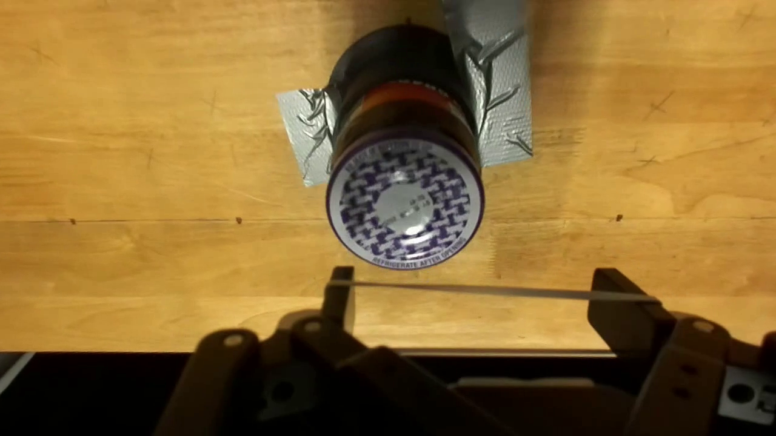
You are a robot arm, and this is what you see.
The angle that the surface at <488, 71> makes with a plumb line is 79 deg.
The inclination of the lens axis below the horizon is 59 deg.
